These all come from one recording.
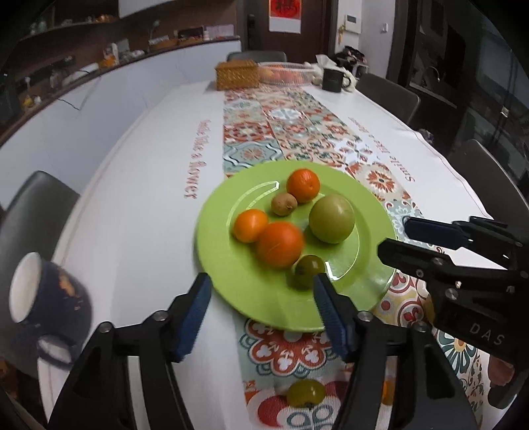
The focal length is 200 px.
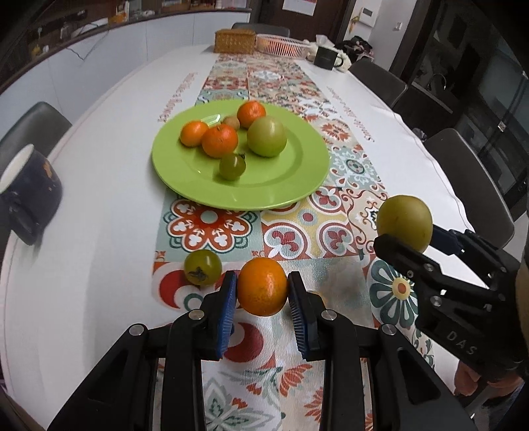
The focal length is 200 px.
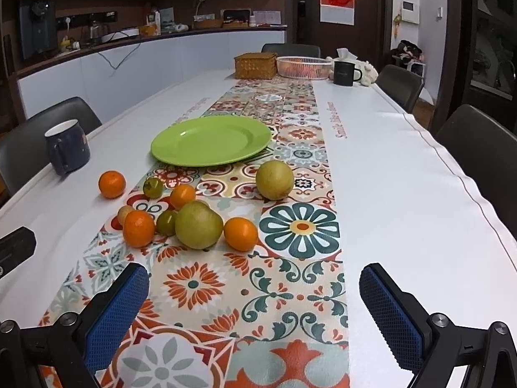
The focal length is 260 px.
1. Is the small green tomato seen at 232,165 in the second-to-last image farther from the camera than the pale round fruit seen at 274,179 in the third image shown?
No
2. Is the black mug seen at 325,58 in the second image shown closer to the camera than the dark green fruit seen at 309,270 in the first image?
No
